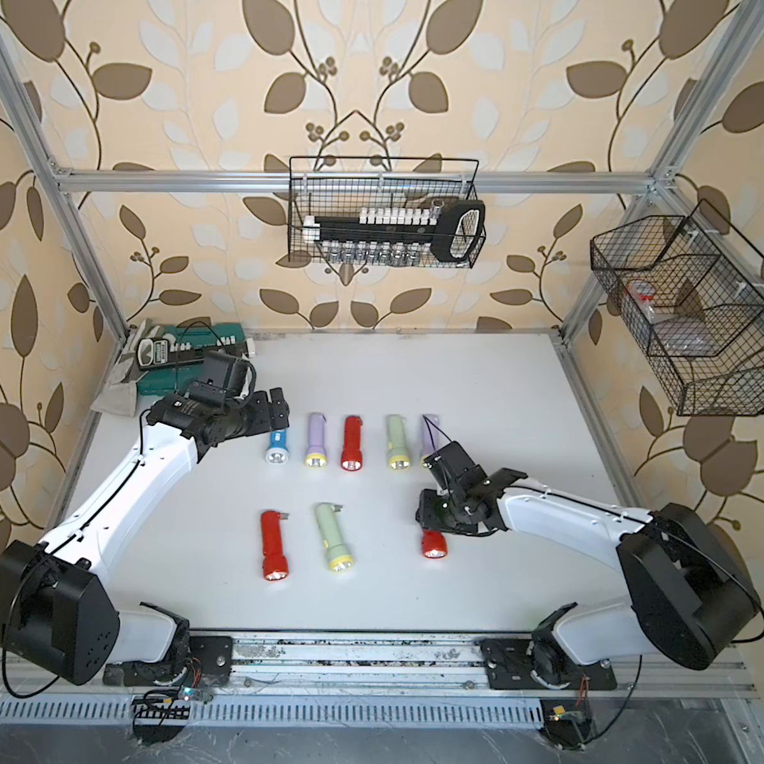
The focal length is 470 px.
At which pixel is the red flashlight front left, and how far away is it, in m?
(275, 565), 0.834 m
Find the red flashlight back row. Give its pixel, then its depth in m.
(351, 459), 0.964 m
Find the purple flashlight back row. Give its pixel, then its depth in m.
(315, 458), 0.964 m
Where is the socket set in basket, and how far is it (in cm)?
(453, 230), 84.8 cm
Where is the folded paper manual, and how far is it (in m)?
(120, 398), 1.093 m
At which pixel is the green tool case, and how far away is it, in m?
(156, 381), 1.068 m
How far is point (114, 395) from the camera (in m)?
1.107
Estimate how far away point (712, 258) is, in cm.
77.1
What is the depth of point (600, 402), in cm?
115.1
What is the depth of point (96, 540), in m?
0.437
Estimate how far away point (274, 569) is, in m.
0.833
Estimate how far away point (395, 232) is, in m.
0.855
